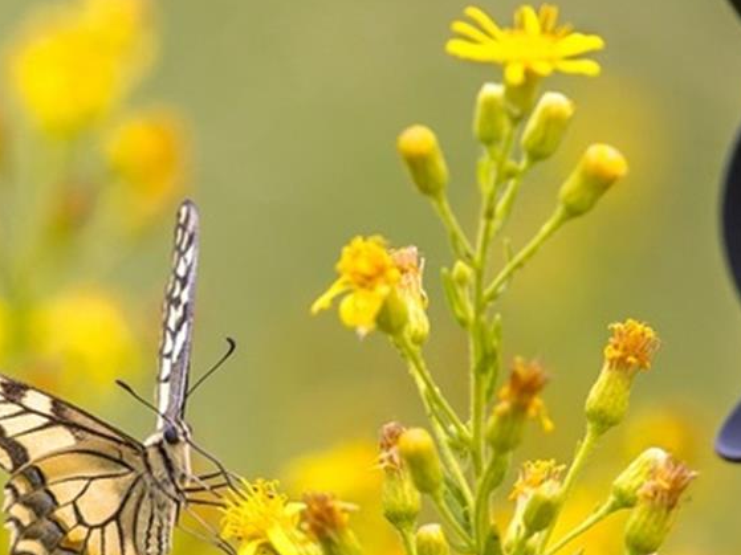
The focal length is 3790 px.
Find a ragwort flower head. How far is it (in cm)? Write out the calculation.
Location: (524, 45)
Endpoints: (448, 40), (602, 48)
Apparent size = sqrt((602 - 448)^2 + (48 - 40)^2) = 154 px
Real size ≈ 2.0 cm
Distance = focal length * real size / apparent size = 3790 * 2.0 / 154 = 49.2 cm
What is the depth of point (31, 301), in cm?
67.8
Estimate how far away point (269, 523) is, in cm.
49.9
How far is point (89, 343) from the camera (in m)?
0.697
